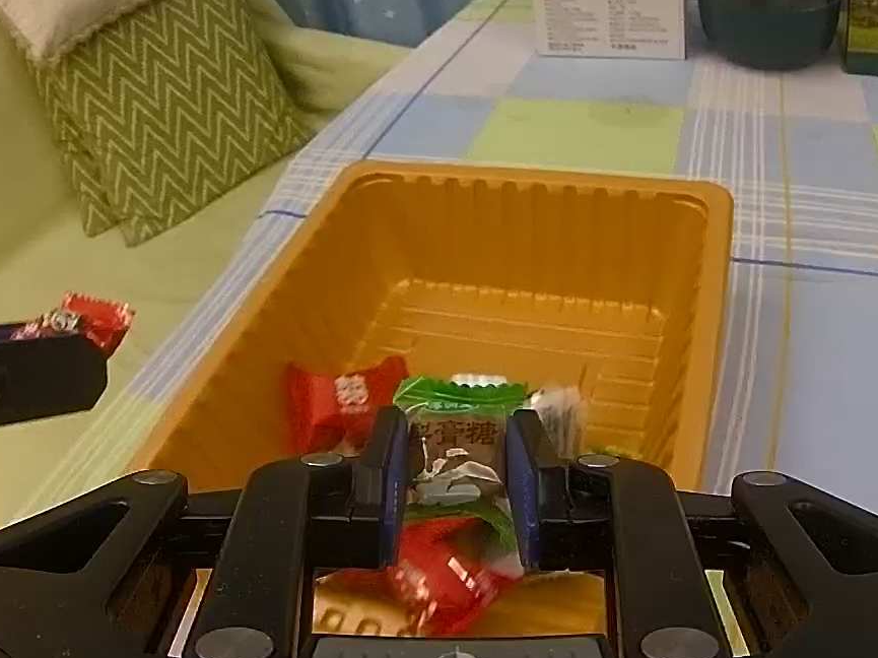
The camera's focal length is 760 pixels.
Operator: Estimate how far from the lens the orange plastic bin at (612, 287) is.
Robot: 0.401 meters
